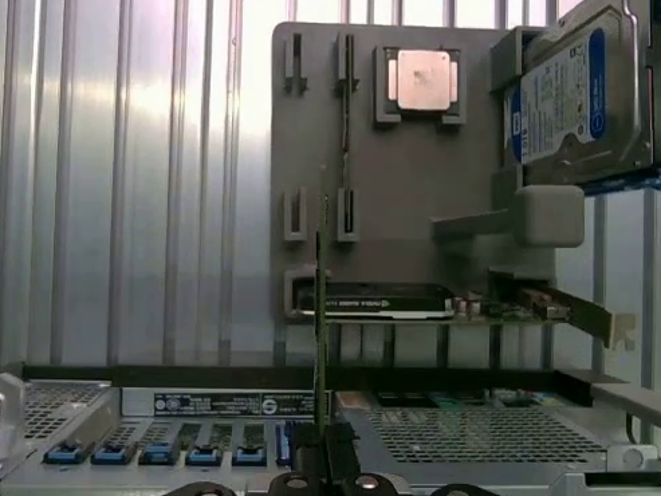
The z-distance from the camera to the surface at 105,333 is 36.4 centimetres.
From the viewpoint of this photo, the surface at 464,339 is 39.8 centimetres away.
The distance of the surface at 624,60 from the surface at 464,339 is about 21.3 centimetres.
